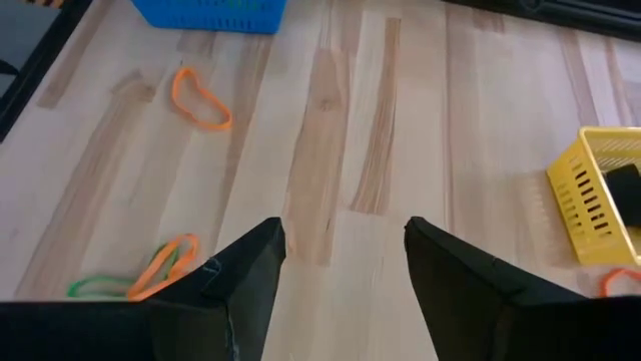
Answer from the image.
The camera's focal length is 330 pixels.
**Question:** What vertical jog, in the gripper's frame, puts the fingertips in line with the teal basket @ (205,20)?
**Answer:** A correction of 8.8 cm up.

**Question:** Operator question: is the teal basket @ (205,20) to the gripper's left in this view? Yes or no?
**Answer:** Yes

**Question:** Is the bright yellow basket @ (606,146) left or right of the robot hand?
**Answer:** Pretty sure it's right.

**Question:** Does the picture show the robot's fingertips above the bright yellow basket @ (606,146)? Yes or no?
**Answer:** No.

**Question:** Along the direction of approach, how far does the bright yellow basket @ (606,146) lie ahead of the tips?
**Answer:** Estimated 17.7 cm.

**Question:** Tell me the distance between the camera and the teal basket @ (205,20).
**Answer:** 31.4 cm or so.

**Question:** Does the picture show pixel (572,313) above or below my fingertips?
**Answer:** In the picture, pixel (572,313) is below the fingertips.

